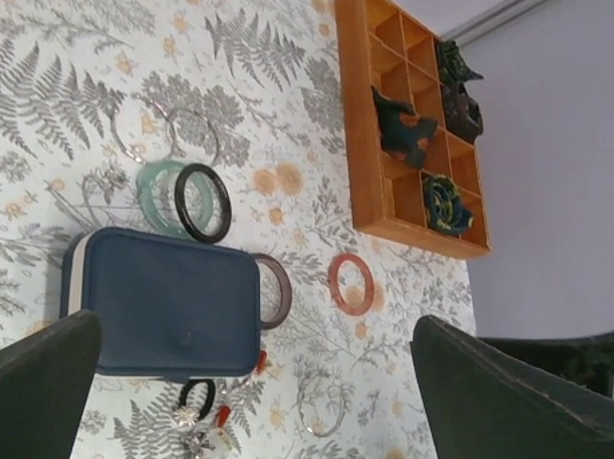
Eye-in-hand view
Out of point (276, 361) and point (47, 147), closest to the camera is point (47, 147).
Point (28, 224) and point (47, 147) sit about 2.6 inches from each other.
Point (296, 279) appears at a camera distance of 22.3 inches.
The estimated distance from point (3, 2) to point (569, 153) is 30.3 inches.
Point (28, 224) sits 14.8 inches from the camera.
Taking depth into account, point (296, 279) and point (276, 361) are 3.8 inches apart.
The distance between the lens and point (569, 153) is 32.6 inches.
